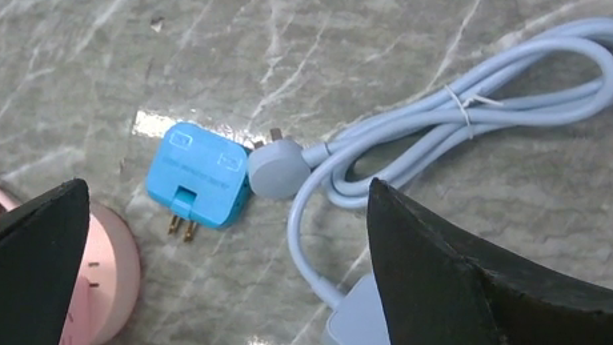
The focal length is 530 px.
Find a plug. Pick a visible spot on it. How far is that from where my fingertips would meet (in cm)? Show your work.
Where the fingertips would meet: at (224, 193), depth ≈ 14.9 cm
Plug: at (199, 168), depth ≈ 33.4 cm
Forward = object depth − fingertip depth = 33.4 − 14.9 = 18.5 cm
Right of the fingertips ≈ -2.2 cm
Down from the fingertips ≈ 0.7 cm
Distance = √(forward² + right² + down²) = √(18.5² + (-2.2)² + 0.7²) = 18.6 cm
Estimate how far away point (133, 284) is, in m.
0.343
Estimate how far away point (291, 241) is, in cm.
29.2
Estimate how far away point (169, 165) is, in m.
0.342
